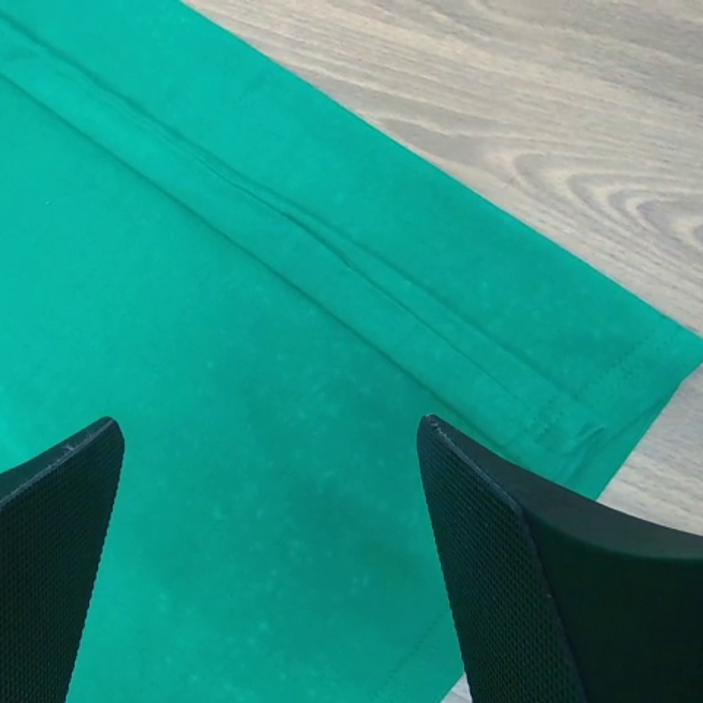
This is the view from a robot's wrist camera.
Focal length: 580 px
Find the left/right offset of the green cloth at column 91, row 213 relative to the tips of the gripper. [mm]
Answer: 85 mm left.
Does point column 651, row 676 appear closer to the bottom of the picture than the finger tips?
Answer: Yes.
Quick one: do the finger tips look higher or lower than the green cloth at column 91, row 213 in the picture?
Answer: Lower.
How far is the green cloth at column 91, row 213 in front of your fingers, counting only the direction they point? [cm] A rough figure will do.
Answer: Approximately 14 cm.
